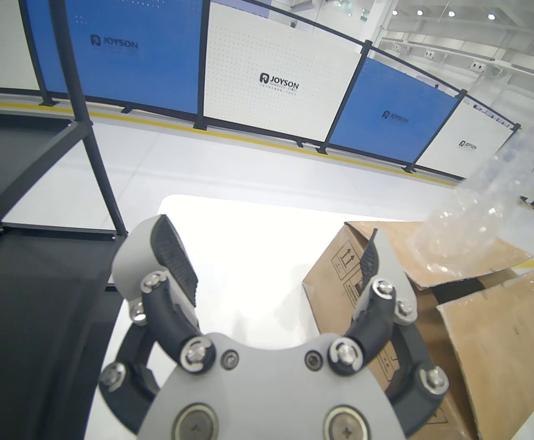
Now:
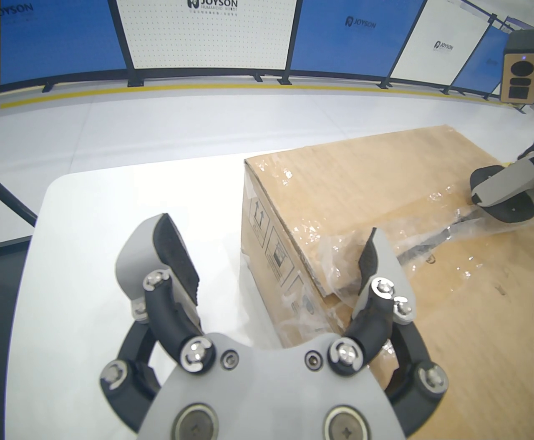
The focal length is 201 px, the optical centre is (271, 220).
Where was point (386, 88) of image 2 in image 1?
[411, 172]
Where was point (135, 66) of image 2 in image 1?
[204, 114]
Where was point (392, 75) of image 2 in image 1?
[417, 162]
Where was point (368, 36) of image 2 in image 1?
[400, 128]
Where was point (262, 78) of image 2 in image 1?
[303, 145]
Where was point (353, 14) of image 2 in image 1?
[390, 109]
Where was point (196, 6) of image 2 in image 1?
[266, 81]
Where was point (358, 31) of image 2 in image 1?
[392, 123]
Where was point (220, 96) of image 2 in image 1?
[266, 151]
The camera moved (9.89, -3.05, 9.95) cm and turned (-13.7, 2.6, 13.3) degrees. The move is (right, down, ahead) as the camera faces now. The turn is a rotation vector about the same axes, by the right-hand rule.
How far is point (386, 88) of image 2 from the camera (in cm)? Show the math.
Match in image 1: (411, 172)
Lens distortion: too large to triangulate
Depth: about 258.3 cm
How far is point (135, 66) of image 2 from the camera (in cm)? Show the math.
Match in image 1: (204, 114)
Lens distortion: too large to triangulate
Depth: about 162.5 cm
